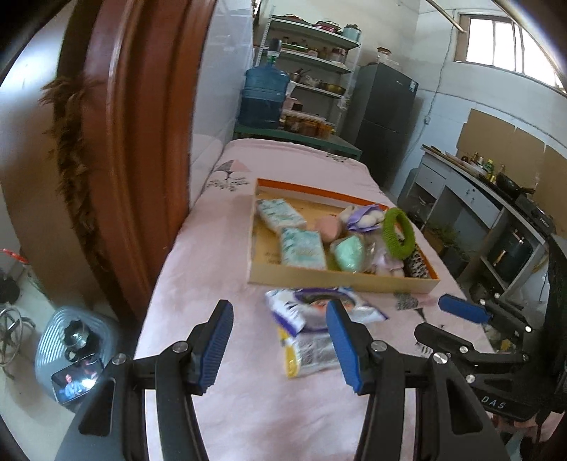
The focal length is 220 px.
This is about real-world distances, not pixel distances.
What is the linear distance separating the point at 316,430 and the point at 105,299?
1.623 ft

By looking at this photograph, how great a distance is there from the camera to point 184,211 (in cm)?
32.6

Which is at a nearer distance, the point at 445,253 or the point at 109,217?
the point at 109,217

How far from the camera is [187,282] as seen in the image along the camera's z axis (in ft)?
0.744

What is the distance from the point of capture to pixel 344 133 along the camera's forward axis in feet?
7.192

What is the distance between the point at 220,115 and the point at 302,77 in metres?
1.956

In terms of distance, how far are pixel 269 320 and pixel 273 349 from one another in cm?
3.3

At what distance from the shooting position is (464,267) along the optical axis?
1010mm

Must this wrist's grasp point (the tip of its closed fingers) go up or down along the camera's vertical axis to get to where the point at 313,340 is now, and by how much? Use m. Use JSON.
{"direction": "down", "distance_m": 0.052}

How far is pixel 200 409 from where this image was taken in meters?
0.127

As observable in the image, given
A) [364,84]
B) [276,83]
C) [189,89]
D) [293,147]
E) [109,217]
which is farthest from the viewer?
[364,84]

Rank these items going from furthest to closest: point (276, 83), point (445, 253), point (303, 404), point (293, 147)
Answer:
point (445, 253) > point (276, 83) > point (293, 147) > point (303, 404)

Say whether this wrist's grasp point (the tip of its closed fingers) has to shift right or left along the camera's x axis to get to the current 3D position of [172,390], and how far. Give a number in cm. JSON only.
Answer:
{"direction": "left", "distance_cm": 3.4}

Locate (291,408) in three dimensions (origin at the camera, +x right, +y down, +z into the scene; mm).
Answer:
(9, 133, 144)

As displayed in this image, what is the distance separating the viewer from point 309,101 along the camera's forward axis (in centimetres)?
206.0

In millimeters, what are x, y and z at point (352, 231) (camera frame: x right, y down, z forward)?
(101, -22, 295)

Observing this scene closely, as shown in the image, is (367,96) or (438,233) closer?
(438,233)

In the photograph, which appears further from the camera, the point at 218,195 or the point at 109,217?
the point at 218,195

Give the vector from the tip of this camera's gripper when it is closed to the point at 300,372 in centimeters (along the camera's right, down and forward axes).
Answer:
(1.7, 7.6, 3.9)

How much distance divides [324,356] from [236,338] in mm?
84

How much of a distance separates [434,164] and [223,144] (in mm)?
1484

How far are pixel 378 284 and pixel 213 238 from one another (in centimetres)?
23.2

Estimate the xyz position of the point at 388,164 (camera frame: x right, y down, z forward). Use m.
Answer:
(1.286, -1.002, 2.241)

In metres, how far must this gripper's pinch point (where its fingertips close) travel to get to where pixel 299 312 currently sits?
0.057

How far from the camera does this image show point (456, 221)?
132.0cm

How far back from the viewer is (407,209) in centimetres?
164.2

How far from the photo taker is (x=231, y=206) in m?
0.366
